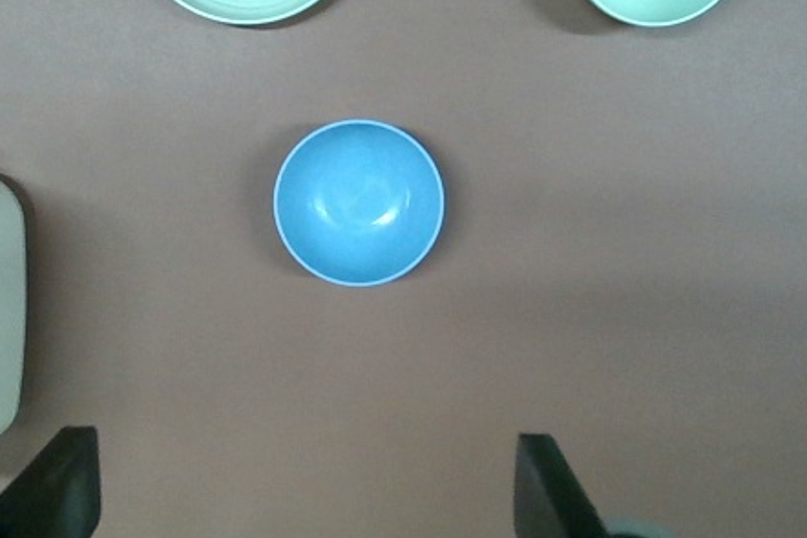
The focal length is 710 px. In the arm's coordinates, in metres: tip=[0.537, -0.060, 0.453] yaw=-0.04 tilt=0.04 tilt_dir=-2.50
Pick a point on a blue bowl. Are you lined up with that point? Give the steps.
Blue bowl: at (356, 188)
Spot straight below the gripper: (359, 216)
Offset right in the image: about -0.002 m
Offset up in the image: about 0.024 m
Image right, in the arm's axes = (cos(yaw), sin(yaw)) = (cos(-0.04), sin(-0.04)) = (0.999, -0.040)
Image up, in the arm's axes = (-sin(yaw), cos(yaw)) = (0.040, 0.999)
Move = offset right * image right + offset up * image up = -0.002 * (0.999, -0.040) + 0.024 * (0.040, 0.999) = (-0.001, 0.024) m
Target = tip + move = (0.537, -0.060) + (-0.001, 0.024) = (0.536, -0.036) m
Length of the move = sqrt((-0.001)^2 + 0.024^2) = 0.024 m
Lined up (within 0.02 m)? 0.024 >= 0.02, so no
